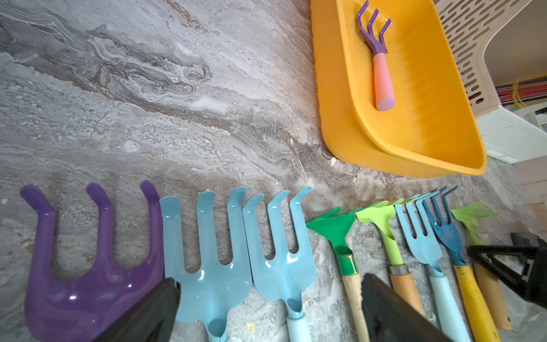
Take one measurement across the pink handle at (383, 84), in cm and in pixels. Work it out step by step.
Actual size ≈ 9.5 cm
Edges: (381, 52), (386, 110)
Apparent size = √((386 - 381)² + (110 - 52)²) = 58 px
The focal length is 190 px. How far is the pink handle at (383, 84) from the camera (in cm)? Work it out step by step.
Distance from the camera = focal length × actual size / apparent size = 190 × 9.5 / 58 = 31.1 cm
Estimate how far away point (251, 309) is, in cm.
16.0
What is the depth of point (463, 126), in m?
0.270
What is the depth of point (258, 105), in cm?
21.9
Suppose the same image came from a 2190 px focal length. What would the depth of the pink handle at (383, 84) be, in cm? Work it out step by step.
Distance from the camera = focal length × actual size / apparent size = 2190 × 9.5 / 58 = 358.7 cm
